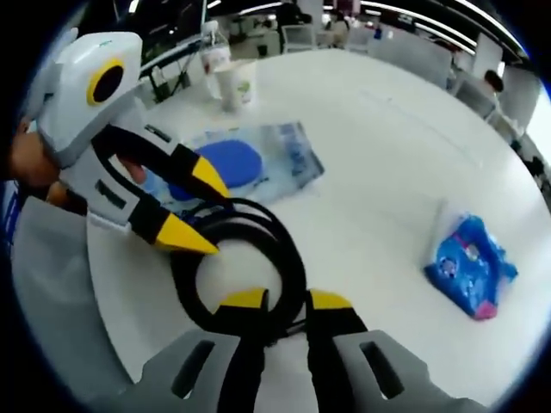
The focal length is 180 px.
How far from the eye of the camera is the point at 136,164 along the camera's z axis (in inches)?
4.43

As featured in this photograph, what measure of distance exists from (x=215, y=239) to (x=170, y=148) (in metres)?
0.083

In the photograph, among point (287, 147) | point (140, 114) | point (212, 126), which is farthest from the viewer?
point (212, 126)

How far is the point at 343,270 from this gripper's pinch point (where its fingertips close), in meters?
0.036

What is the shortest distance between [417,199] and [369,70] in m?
0.533

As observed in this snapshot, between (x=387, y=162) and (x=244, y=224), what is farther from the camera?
(x=387, y=162)

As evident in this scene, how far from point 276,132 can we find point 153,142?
0.139 metres

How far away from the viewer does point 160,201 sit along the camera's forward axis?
0.553 ft

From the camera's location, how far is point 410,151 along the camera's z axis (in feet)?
0.644

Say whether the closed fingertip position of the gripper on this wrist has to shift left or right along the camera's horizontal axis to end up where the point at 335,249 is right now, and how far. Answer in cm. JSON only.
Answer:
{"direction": "right", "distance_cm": 2.9}

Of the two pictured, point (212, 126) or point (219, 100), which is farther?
point (219, 100)

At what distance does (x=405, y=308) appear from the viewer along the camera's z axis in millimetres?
105

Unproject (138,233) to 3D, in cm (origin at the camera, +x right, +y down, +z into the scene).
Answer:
(-9.3, 1.5, 8.8)

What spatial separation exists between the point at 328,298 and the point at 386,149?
196 millimetres

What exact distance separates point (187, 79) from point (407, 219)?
2.058 metres

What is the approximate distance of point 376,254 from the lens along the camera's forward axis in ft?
0.435

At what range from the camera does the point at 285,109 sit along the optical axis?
0.843 feet

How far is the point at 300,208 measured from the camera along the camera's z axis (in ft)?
0.524

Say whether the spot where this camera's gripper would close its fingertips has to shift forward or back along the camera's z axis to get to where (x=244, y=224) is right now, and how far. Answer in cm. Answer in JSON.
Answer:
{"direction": "forward", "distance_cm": 2.2}

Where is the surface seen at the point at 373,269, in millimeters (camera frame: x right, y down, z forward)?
(70, 48, 126)

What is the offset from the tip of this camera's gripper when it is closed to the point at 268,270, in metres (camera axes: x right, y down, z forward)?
(-0.023, -0.009, 0.005)

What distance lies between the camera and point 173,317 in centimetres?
11.2

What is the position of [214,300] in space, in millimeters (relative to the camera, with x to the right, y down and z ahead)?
(-53, 70, 121)

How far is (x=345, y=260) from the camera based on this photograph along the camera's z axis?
0.133m

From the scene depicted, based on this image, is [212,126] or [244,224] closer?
[244,224]

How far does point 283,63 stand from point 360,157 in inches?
19.72

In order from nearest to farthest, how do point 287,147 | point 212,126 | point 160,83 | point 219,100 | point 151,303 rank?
point 151,303, point 287,147, point 212,126, point 219,100, point 160,83
